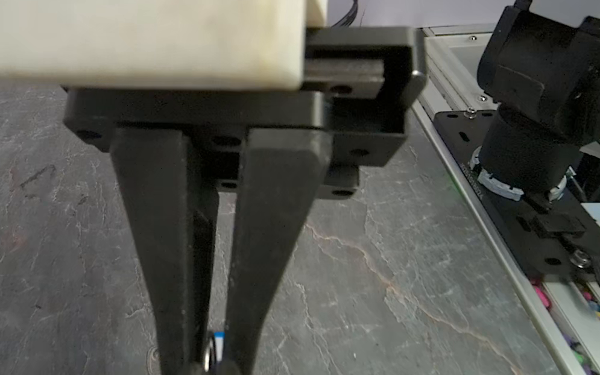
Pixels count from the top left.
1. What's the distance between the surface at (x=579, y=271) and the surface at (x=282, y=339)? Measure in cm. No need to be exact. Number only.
22
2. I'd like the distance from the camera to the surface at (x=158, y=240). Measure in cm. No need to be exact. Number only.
10
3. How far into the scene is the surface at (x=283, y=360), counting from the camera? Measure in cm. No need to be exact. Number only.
28
